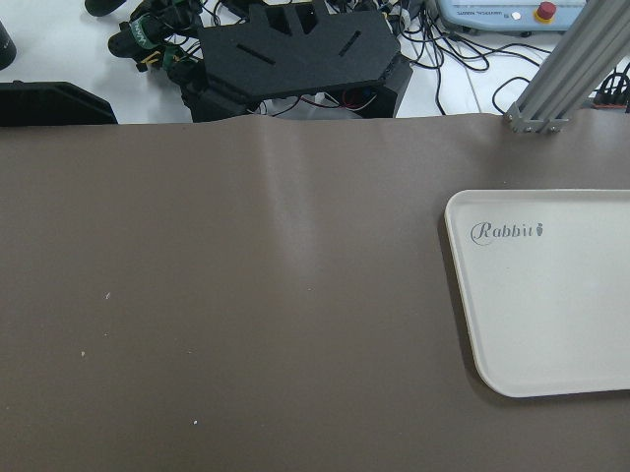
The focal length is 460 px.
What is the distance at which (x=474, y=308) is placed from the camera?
46.3 centimetres

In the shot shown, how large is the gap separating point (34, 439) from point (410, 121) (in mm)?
499

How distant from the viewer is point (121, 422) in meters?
0.386

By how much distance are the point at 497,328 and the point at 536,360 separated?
4.6cm

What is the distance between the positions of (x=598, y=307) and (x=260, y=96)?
1.418 ft

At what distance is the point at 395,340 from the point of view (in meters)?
0.441

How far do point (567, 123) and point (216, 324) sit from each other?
0.497 meters

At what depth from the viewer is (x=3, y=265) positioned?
431 millimetres

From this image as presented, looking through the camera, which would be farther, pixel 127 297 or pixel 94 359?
pixel 127 297

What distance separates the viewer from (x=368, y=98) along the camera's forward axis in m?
0.660

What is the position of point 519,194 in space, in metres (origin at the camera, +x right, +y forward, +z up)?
(0.232, 0.521, 0.051)

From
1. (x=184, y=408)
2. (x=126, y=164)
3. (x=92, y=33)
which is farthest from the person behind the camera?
(x=92, y=33)

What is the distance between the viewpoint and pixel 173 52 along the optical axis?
2.134 ft

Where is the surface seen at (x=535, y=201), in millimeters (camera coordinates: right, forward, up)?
(252, 527, 43)

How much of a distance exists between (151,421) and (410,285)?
0.893ft

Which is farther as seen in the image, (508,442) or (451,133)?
(451,133)

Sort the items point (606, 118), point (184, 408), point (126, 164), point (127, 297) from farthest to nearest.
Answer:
point (606, 118), point (126, 164), point (127, 297), point (184, 408)

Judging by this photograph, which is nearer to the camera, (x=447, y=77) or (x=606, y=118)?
(x=606, y=118)

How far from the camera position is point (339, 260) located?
1.544 ft

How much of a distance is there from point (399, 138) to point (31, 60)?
0.548m

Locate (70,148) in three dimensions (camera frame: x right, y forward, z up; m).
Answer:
(-0.264, 0.492, 0.097)

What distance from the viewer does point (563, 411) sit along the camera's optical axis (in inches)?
16.93

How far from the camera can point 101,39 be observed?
69.7 centimetres
